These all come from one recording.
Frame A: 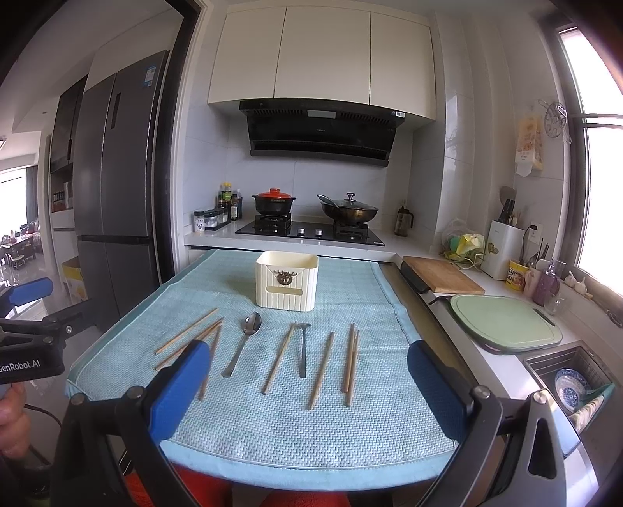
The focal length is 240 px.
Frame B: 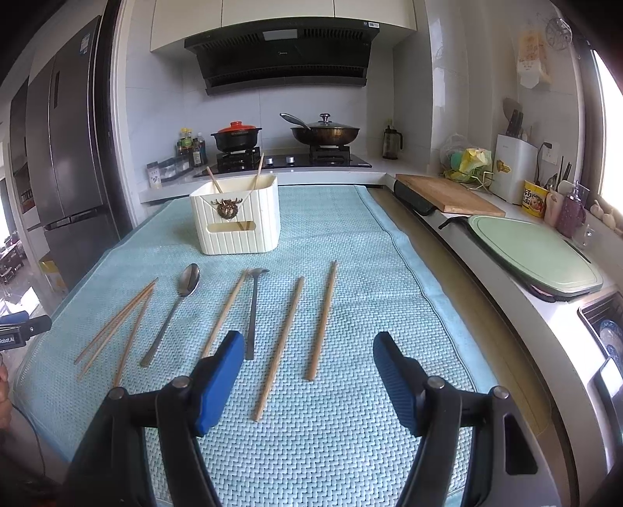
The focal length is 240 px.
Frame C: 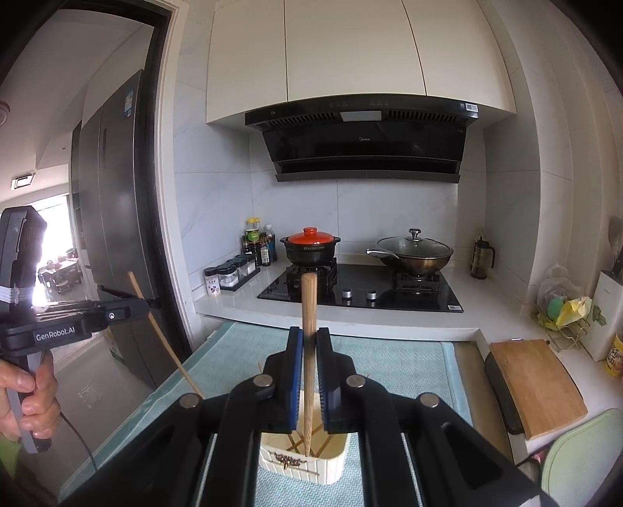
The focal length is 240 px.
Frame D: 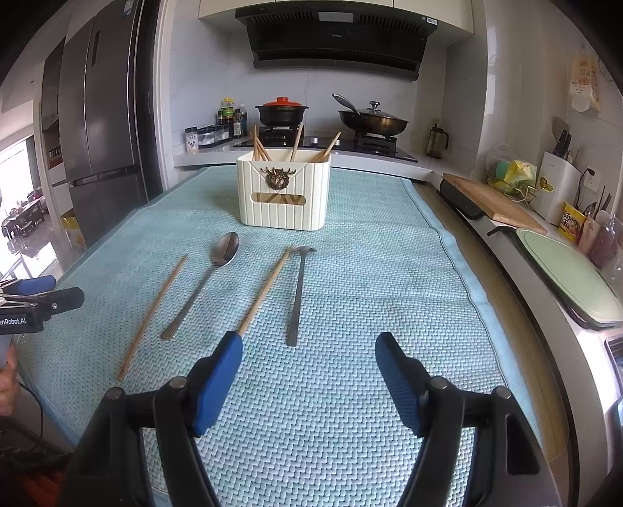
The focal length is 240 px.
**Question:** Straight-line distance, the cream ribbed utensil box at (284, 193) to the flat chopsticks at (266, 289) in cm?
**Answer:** 18.1

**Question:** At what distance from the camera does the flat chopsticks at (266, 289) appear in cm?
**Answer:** 29.6

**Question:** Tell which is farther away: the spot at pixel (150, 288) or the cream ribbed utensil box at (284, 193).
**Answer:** cream ribbed utensil box at (284, 193)

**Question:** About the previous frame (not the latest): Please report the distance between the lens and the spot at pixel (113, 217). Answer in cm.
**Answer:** 84.9

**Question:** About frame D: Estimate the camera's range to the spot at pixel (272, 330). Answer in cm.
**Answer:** 25.5

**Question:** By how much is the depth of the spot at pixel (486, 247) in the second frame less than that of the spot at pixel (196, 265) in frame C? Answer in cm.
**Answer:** 58.6

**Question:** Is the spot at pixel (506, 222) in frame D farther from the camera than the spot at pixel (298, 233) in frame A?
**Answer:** no

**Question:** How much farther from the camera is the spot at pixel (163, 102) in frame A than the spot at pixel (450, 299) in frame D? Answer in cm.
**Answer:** 48.2

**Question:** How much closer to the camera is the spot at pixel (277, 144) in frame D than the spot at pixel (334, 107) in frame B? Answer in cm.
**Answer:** 22.7

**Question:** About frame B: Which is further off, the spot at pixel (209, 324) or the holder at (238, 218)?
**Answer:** holder at (238, 218)

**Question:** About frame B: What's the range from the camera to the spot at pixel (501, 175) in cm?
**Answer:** 62.1

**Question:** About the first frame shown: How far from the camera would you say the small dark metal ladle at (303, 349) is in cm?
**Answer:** 48.9

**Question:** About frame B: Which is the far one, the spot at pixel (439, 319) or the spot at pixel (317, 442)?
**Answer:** spot at pixel (439, 319)

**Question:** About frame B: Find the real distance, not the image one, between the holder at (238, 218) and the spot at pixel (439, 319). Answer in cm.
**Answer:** 37.2

